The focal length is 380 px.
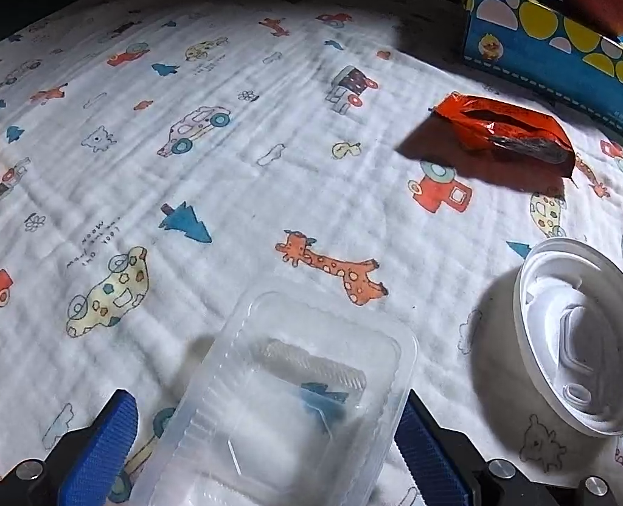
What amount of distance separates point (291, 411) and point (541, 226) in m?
0.17

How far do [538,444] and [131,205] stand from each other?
215mm

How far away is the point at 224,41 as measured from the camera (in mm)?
285

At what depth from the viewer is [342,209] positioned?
0.576 feet

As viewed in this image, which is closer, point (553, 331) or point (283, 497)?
point (283, 497)

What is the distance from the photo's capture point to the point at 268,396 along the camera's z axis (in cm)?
12.4

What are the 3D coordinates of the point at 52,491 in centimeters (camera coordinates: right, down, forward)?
(-5.4, 5.0, 5.3)

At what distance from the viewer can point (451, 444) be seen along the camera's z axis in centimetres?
8.1

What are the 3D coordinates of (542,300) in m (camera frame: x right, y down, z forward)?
(0.112, 0.019, 0.154)

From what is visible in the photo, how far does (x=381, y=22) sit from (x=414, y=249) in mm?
286

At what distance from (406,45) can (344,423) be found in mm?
311

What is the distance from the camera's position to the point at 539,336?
0.470 ft

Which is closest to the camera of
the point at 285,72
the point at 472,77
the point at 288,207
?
the point at 288,207

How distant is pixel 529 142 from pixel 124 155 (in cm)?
23.1

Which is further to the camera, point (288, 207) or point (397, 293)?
point (288, 207)

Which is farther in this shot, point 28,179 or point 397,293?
point 28,179

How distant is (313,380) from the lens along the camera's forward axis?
0.13 meters

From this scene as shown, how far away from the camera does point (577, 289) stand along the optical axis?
0.16 metres

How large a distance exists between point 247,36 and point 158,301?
260 millimetres

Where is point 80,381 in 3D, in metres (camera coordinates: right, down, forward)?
(-0.089, 0.049, 0.119)

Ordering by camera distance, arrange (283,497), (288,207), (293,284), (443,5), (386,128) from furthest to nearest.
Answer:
(443,5)
(386,128)
(288,207)
(293,284)
(283,497)

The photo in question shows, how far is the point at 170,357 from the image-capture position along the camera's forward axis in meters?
0.13

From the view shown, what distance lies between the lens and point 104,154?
0.637 ft
